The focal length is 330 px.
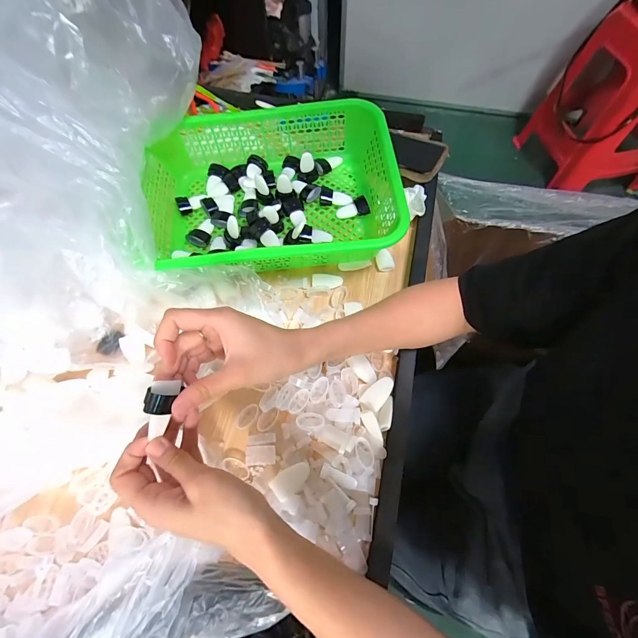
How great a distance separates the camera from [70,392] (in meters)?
0.395

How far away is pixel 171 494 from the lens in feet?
0.807

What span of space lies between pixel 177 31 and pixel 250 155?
0.174m

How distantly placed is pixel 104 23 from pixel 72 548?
0.574 m

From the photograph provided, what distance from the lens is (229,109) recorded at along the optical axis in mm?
687

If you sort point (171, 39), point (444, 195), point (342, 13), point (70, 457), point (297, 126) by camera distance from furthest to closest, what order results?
point (342, 13) → point (444, 195) → point (297, 126) → point (171, 39) → point (70, 457)

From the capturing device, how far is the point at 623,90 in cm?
107.1

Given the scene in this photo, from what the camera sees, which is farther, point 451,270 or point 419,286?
point 451,270

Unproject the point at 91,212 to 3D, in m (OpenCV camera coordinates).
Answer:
(-0.247, -0.115, 0.362)

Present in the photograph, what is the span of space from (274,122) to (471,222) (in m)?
0.387

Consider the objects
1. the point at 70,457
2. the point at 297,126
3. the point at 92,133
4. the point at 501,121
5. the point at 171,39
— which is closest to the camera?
the point at 92,133

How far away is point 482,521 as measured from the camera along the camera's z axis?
402mm

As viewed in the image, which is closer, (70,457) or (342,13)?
(70,457)

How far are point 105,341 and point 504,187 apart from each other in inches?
28.07

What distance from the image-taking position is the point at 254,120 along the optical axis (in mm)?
521

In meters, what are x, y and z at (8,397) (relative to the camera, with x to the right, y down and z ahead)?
(-0.348, 0.088, 0.375)

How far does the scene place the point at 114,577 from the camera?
29.0cm

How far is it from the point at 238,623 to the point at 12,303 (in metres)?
0.370

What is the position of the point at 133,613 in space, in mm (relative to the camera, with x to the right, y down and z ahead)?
(-155, 247, 280)

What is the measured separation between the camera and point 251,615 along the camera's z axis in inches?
11.07

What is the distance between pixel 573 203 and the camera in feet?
2.102

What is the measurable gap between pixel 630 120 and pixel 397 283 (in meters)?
1.260

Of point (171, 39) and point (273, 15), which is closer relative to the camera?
point (171, 39)
